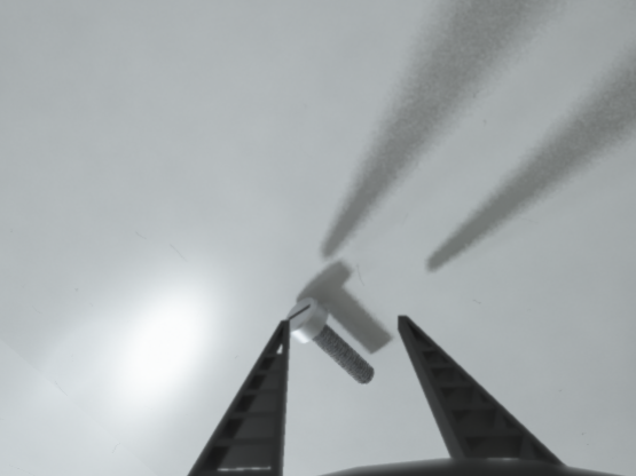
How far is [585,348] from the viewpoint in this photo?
0.444 ft

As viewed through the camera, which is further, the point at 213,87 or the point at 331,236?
the point at 331,236

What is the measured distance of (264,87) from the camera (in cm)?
9.8

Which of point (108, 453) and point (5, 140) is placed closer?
point (5, 140)

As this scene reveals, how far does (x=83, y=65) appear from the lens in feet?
0.321

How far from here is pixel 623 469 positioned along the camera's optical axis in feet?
0.547

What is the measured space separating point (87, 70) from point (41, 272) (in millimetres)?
80

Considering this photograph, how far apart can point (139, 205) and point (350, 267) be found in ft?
0.240

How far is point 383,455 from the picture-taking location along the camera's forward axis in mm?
174

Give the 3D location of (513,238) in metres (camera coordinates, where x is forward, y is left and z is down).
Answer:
(0.116, -0.061, 0.000)

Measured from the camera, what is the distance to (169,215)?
0.390 ft

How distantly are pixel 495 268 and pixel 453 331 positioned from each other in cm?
2.9

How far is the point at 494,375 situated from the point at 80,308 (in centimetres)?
16.5

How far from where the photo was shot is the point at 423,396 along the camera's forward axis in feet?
0.500

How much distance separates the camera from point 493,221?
11.3 cm

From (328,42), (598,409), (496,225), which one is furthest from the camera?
(598,409)

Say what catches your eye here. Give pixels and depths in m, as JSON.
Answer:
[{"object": "bolt", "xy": [312, 326], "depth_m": 0.119}]

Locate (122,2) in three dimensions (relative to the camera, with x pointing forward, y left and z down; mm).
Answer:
(90, 50, -60)
